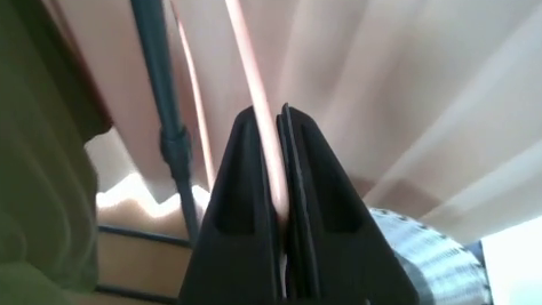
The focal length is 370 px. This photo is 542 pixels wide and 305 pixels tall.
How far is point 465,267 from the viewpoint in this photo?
71.7 centimetres

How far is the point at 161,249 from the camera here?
1019 mm

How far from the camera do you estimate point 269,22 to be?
512mm

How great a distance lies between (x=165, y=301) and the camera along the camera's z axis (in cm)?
97.4

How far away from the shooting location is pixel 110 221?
1025 mm

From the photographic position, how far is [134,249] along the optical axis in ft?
3.309

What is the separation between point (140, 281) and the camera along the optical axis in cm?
98.2

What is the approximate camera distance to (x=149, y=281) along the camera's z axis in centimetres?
98.5
